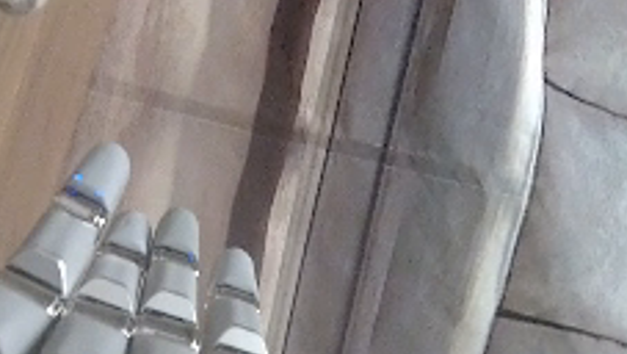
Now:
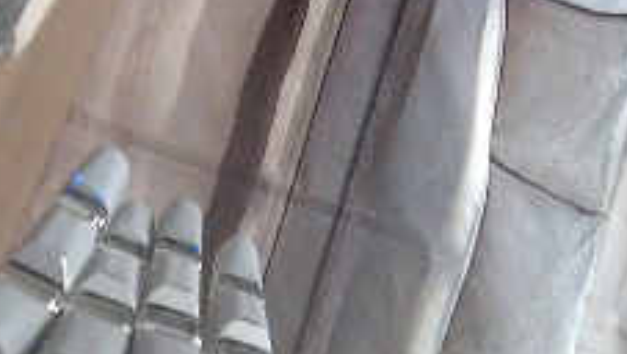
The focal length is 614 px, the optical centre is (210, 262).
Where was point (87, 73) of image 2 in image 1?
[106, 35]
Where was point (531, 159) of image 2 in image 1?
[588, 76]
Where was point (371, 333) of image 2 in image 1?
[427, 279]
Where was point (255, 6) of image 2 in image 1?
out of view
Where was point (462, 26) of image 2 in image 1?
out of view
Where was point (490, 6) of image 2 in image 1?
out of view
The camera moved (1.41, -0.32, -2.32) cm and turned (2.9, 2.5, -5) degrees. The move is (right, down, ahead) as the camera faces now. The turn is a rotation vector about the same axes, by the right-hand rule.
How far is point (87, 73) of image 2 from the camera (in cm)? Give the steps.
In image 1: (106, 35)
Lens distortion: small, but non-square pixels can throw off triangulation
Depth by eye ≈ 55.9 cm
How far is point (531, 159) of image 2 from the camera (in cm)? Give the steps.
In image 1: (588, 76)
Lens distortion: small, but non-square pixels can throw off triangulation
Depth by eye ≈ 58.6 cm
